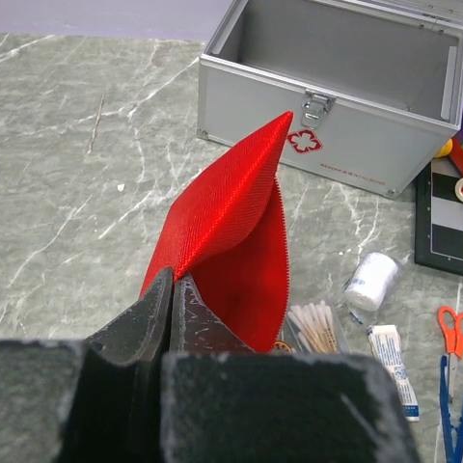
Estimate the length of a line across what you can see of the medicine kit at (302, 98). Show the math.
Actual size ≈ 25.8 cm
Endpoints: (198, 98), (462, 98)
Size in the image = 462 - 198 = 264 px
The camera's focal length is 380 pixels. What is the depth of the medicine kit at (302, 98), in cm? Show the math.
Distance from the camera = focal length * actual size / size in the image = 380 * 25.8 / 264 = 37.1 cm
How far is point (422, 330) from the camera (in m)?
0.370
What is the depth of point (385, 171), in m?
0.406
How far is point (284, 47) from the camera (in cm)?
49.5
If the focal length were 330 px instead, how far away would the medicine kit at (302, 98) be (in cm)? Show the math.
Distance from the camera = focal length * actual size / size in the image = 330 * 25.8 / 264 = 32.2 cm
